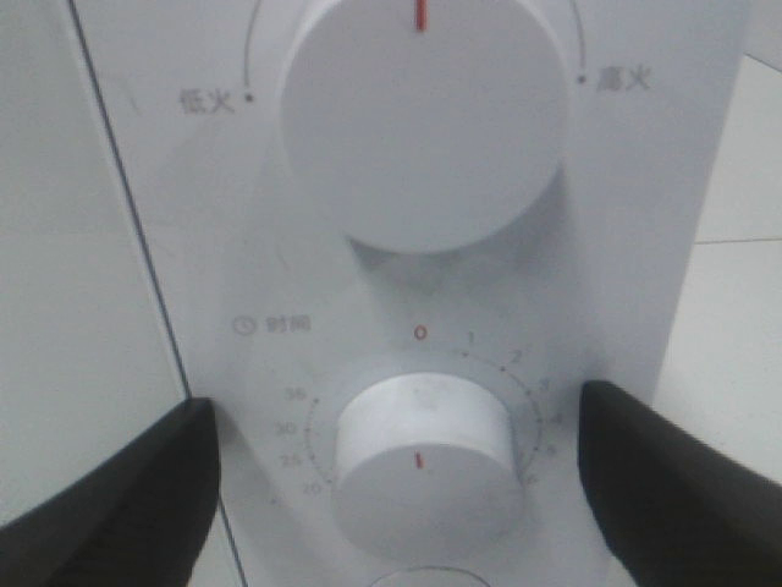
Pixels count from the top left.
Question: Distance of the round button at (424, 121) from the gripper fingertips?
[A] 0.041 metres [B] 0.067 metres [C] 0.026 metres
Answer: [B] 0.067 metres

